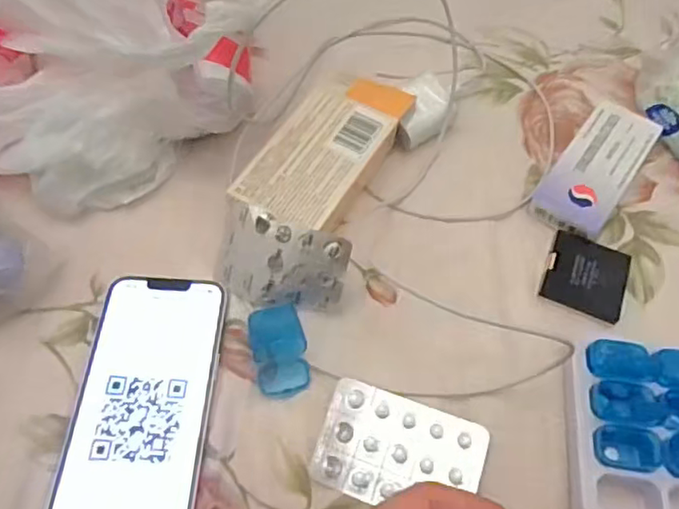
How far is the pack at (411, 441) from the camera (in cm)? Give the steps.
Edges: (321, 427), (479, 484)
Real size ~ 8.8 cm
Apparent size = sqrt((479 - 321)**2 + (484 - 427)**2) = 168 px
Focal length ~ 590 px
Distance from the camera = focal length * real size / apparent size = 590 * 8.8 / 168 = 30.9 cm
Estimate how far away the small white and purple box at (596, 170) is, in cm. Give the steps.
Edges: (631, 111), (559, 223)
Real size ~ 9.1 cm
Apparent size = sqrt((631 - 559)**2 + (223 - 111)**2) = 133 px
Distance from the camera = focal length * real size / apparent size = 590 * 9.1 / 133 = 40.4 cm
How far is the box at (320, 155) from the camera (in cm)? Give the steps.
Edges: (370, 80), (275, 219)
Real size ~ 11.3 cm
Apparent size = sqrt((370 - 275)**2 + (219 - 80)**2) = 168 px
Distance from the camera = focal length * real size / apparent size = 590 * 11.3 / 168 = 39.7 cm
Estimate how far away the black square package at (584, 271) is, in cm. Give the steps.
Edges: (547, 260), (625, 291)
Real size ~ 5.2 cm
Apparent size = sqrt((625 - 547)**2 + (291 - 260)**2) = 84 px
Distance from the camera = focal length * real size / apparent size = 590 * 5.2 / 84 = 36.5 cm
